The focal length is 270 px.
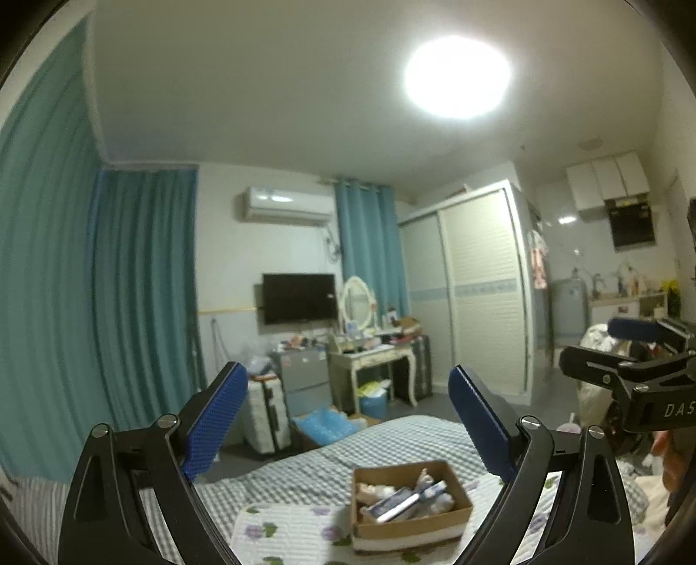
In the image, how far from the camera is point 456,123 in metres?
1.858

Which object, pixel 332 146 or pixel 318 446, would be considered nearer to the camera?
pixel 318 446

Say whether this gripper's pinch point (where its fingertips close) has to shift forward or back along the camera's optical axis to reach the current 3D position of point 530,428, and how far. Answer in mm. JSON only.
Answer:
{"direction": "back", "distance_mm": 65}

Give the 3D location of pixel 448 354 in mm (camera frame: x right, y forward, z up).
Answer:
(1101, 2647, -660)

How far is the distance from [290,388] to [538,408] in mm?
2103

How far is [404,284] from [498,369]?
4.794ft

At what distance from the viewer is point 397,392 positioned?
8.846 feet

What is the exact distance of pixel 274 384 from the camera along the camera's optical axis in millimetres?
1774

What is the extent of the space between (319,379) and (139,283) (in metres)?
1.637

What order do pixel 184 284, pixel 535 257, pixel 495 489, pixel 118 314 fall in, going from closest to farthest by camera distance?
pixel 495 489
pixel 118 314
pixel 184 284
pixel 535 257

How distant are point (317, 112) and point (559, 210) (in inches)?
126.63

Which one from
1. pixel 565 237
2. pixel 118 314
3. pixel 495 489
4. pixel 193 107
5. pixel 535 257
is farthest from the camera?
pixel 565 237

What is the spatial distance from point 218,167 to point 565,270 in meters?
4.182

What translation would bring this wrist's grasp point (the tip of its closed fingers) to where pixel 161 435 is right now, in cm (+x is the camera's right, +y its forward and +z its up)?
(-5.9, -6.8, -1.2)

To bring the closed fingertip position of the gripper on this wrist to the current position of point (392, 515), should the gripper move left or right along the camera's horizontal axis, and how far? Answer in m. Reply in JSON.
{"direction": "right", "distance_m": 0.087}

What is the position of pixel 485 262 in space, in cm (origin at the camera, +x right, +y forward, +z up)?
(131.7, 225.9, 27.9)

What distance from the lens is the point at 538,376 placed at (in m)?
2.015

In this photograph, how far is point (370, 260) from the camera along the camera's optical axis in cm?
285.3

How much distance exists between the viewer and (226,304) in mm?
2046

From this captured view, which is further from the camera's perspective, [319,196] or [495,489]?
[319,196]

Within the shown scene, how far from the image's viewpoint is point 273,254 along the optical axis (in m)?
2.330

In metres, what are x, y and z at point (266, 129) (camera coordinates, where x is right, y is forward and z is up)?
(-0.623, 1.804, 1.301)

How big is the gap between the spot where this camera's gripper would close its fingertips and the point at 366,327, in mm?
2616

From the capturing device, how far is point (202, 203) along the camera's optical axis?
2.010 m

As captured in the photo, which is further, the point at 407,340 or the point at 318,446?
the point at 407,340

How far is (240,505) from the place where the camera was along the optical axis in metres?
0.435

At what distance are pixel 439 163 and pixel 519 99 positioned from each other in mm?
1261
